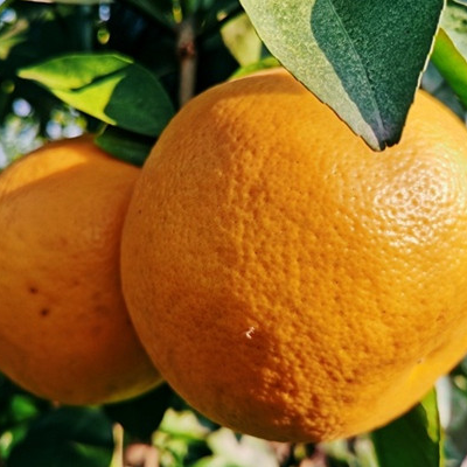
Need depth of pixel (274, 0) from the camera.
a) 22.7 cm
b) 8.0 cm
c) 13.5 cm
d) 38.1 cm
a
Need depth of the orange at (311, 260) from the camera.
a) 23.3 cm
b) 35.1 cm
a
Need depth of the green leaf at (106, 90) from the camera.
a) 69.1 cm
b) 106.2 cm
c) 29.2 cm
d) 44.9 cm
c
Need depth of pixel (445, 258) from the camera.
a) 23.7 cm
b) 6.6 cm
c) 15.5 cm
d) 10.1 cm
a
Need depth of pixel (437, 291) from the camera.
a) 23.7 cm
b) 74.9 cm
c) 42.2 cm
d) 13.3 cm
a
